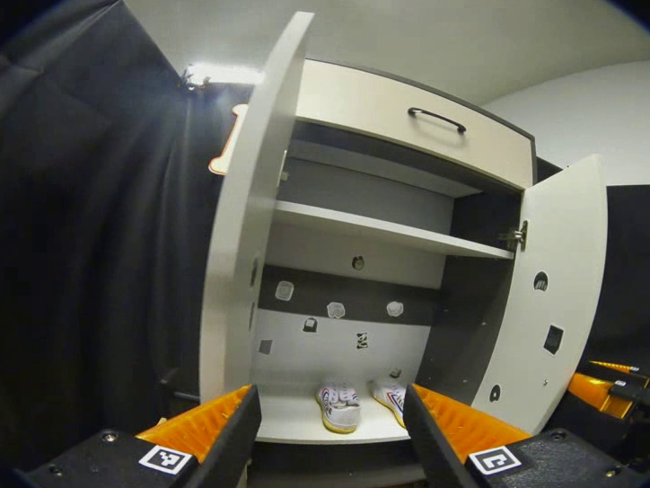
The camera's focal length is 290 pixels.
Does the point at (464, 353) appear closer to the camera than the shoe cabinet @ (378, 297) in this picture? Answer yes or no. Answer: Yes.
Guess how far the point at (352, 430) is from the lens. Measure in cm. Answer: 42.8 centimeters.
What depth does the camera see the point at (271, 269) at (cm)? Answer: 65.5 centimeters.
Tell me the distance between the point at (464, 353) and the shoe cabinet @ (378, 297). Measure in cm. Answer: 26.2 centimeters.
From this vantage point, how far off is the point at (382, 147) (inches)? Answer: 18.0 inches.
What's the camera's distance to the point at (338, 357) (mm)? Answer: 677 millimeters.
